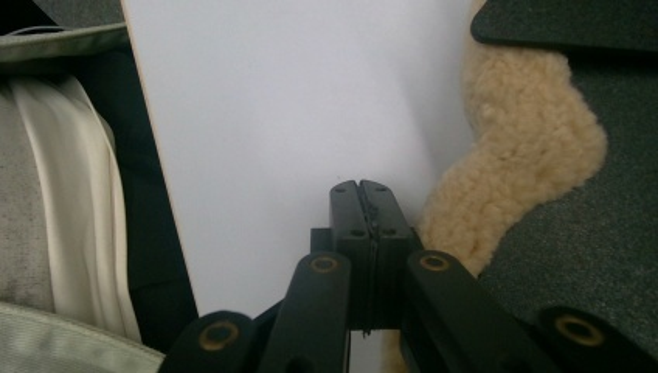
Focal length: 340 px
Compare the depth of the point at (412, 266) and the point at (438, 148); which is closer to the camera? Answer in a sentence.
It looks like the point at (412, 266) is nearer.
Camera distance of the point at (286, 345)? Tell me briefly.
About 5.1 centimetres from the camera.
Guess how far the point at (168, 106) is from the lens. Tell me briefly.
Estimated at 14.9 centimetres.
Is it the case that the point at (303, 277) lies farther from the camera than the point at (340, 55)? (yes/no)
No.
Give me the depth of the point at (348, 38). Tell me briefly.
Roughly 13.9 centimetres.
